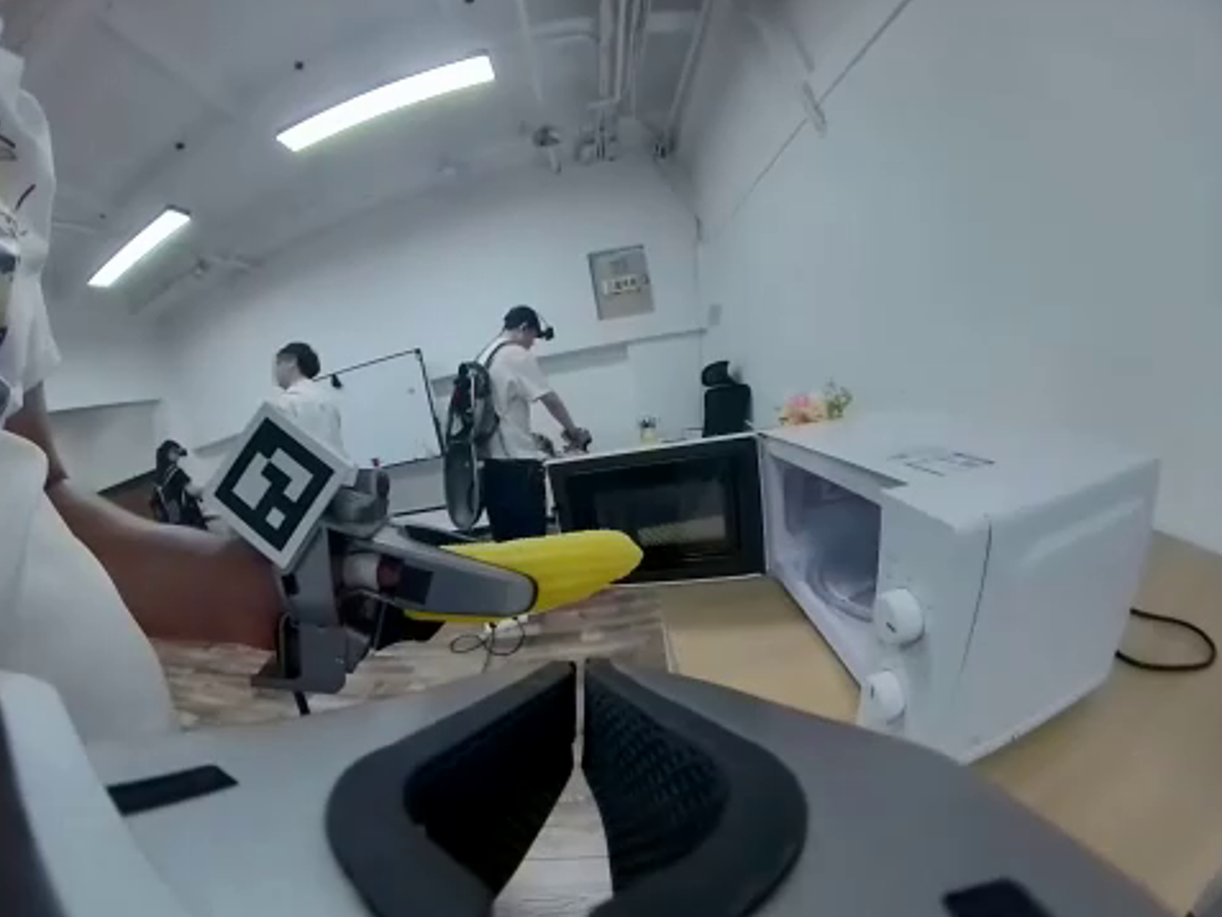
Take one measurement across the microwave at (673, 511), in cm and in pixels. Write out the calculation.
Actual span ~ 33.8 cm
Opposite edges: (562, 524), (763, 502)
Span in pixels = sqrt((763 - 562)**2 + (524 - 502)**2) = 202 px
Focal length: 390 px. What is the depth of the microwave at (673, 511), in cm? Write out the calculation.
Distance = focal length * actual span / span in pixels = 390 * 33.8 / 202 = 65.3 cm
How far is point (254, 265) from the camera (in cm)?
294.1
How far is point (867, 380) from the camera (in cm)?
128.1
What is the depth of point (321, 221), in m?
2.787
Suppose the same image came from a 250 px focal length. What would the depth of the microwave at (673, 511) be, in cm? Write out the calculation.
Distance = focal length * actual span / span in pixels = 250 * 33.8 / 202 = 41.8 cm
